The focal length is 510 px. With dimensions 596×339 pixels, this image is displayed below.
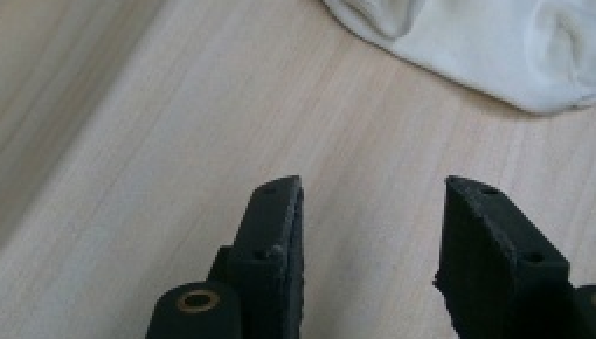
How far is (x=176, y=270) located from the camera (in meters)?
0.143

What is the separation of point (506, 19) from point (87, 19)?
0.141m

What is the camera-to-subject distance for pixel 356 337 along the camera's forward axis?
0.141m

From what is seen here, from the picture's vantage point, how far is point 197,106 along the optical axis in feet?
0.520

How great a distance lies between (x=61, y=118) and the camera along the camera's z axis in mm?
153

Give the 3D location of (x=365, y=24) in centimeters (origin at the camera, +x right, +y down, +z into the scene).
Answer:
(2.3, -4.9, 17.4)

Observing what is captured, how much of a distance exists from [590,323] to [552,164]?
0.379 ft

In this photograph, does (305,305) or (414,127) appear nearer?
(305,305)

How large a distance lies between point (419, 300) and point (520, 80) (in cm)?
8.5

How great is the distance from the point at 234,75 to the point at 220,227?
0.049 m

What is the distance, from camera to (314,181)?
0.155 m

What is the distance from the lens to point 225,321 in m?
0.065

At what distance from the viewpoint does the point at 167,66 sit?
0.162 m

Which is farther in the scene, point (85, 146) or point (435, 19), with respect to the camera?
point (435, 19)

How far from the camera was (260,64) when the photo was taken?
0.165m

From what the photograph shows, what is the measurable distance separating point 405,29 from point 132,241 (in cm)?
11.2

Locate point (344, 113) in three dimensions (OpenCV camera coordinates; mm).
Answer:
(15, -18, 163)

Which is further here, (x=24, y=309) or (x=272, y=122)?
(x=272, y=122)

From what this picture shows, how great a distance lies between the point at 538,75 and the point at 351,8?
2.74 inches

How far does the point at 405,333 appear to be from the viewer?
143 millimetres

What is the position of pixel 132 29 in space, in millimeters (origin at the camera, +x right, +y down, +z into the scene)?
(-52, -44, 164)
